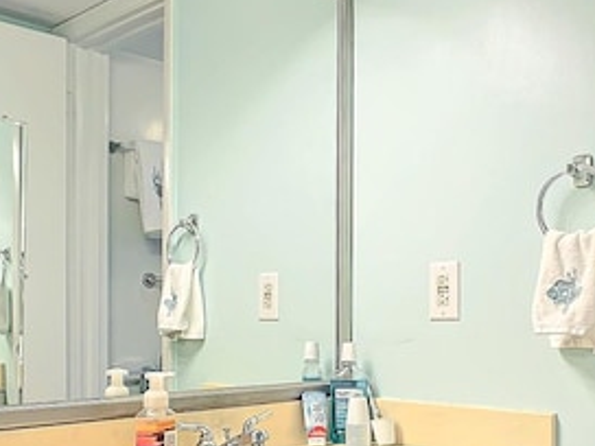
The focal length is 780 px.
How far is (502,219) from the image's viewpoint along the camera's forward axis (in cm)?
161

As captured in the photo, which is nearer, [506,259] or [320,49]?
[506,259]

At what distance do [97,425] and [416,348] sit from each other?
2.30ft

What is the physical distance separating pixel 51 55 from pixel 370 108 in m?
0.72

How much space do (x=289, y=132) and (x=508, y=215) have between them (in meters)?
0.60

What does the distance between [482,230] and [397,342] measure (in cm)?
34

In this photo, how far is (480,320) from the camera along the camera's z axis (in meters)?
1.62

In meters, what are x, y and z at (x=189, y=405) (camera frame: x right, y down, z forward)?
(-0.22, 0.38, 1.61)

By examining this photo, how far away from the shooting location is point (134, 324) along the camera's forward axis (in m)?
1.60

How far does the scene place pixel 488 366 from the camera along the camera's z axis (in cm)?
159

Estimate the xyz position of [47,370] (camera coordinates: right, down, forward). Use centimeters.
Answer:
(-44, 27, 145)

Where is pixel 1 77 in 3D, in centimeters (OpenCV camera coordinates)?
(-51, -25, 148)

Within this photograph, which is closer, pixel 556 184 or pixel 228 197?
pixel 556 184

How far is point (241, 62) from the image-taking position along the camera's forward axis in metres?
1.91

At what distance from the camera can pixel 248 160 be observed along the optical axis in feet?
6.19

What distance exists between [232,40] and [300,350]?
73 centimetres

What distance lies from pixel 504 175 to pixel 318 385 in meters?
0.64

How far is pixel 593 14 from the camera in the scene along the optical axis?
1513 mm

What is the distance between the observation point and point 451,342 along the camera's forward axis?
65.3 inches

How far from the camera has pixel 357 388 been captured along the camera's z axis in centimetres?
176
